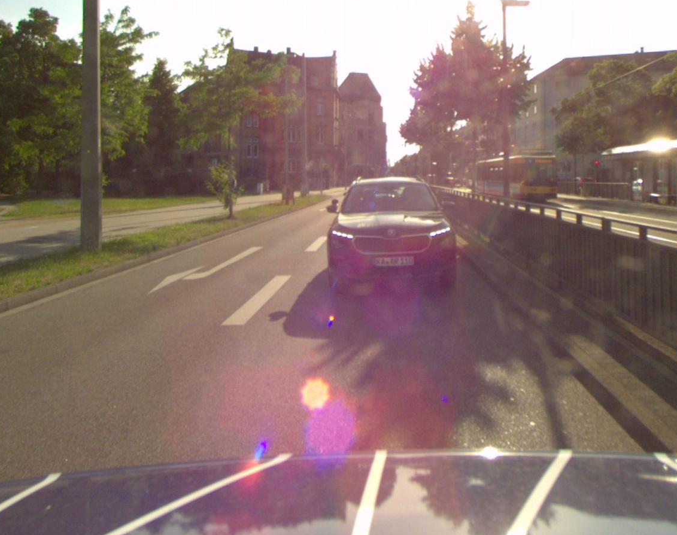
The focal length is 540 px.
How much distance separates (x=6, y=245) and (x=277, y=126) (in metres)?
52.7

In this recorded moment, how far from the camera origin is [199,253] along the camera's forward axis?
43.1 ft

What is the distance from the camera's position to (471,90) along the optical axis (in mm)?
14196

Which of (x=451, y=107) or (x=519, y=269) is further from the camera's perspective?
(x=451, y=107)

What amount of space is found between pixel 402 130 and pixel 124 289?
2766cm

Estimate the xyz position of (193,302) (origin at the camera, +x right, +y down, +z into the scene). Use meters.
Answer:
(-1.96, 0.43, 7.94)

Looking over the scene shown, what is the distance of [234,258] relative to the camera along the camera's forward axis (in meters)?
12.1

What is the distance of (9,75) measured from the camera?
39.2m

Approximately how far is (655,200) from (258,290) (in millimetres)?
24861

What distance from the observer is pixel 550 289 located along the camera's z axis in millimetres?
6680

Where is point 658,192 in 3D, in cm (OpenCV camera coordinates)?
(1878, -433, 3000)

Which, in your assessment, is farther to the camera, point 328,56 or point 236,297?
point 328,56

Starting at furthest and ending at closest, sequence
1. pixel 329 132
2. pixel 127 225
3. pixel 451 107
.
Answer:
pixel 329 132, pixel 127 225, pixel 451 107

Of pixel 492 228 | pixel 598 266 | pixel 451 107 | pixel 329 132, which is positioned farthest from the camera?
pixel 329 132

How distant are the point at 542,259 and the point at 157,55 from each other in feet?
158

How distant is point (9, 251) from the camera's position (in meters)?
12.9

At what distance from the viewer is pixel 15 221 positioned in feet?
68.5

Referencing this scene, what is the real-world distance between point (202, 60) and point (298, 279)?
1280 cm

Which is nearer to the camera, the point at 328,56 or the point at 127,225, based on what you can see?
the point at 127,225

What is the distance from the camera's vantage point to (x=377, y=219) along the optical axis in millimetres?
8152

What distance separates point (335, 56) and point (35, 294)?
66984mm

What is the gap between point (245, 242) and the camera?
49.7 feet

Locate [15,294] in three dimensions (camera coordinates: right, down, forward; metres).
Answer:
(-4.49, 0.31, 8.26)
